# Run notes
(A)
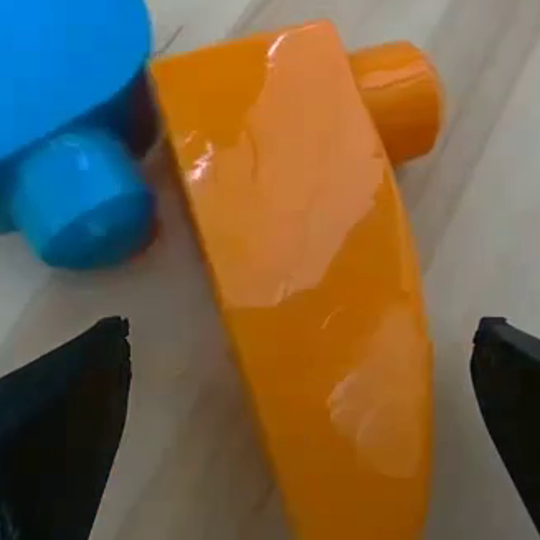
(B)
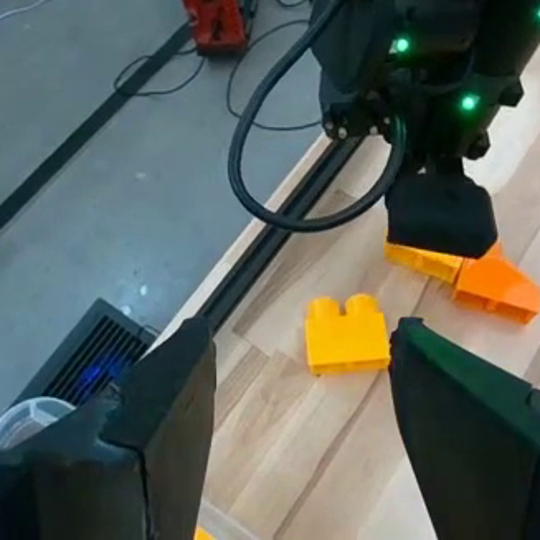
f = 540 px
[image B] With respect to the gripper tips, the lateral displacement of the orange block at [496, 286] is 180 mm to the right.
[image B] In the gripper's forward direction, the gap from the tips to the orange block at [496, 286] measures 293 mm.
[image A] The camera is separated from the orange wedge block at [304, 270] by 93 mm.
